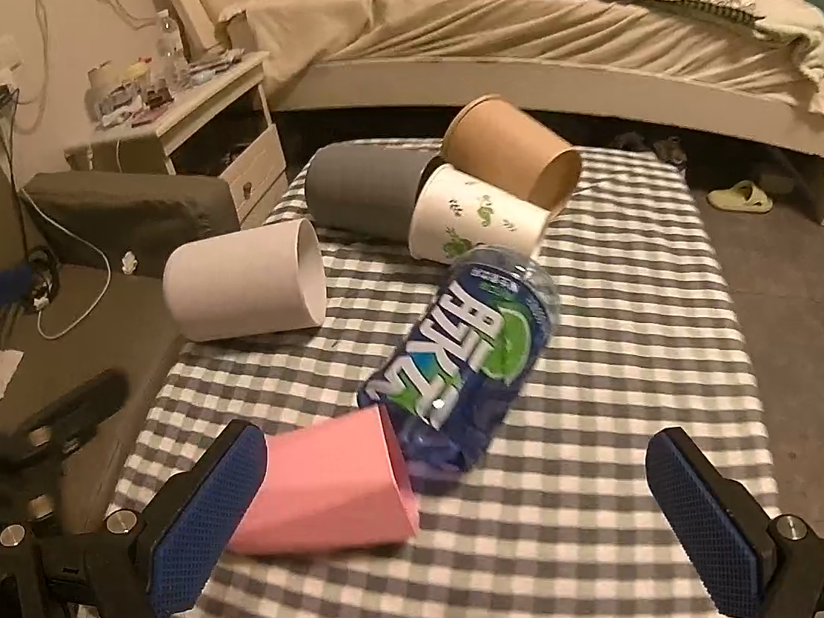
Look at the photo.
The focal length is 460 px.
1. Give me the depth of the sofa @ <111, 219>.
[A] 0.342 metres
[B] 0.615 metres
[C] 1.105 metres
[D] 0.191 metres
B
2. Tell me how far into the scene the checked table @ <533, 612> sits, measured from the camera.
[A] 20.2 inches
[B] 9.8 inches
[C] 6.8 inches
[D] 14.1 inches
C
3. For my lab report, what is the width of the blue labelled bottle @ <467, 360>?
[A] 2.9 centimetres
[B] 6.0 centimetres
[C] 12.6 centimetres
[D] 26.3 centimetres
B
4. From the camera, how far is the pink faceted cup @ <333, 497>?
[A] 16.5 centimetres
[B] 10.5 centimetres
A
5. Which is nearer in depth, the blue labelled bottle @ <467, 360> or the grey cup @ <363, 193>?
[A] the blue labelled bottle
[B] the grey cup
A
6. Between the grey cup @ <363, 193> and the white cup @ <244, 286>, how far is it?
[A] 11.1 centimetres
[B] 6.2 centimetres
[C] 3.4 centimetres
A
